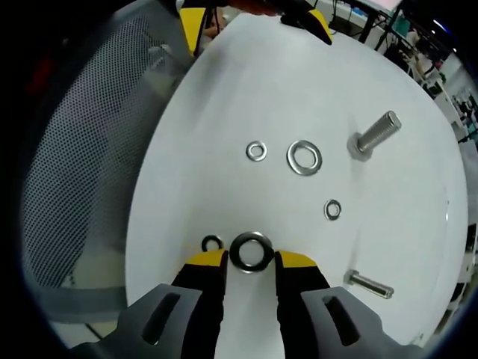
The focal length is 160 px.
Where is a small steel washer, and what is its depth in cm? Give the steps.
Pixel: (304, 171)
Opposite edges: (290, 144), (317, 171)
Span in pixels = √((317 - 290)² + (171 - 144)²) = 38 px
Real span ≈ 3.5 cm
Distance = focal length · real span / span in pixels = 160 · 3.5 / 38 = 14.7 cm
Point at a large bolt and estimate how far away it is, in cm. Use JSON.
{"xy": [361, 145], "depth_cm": 12.7}
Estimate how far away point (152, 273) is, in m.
0.116
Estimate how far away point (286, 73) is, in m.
0.172
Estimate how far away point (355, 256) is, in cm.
11.5
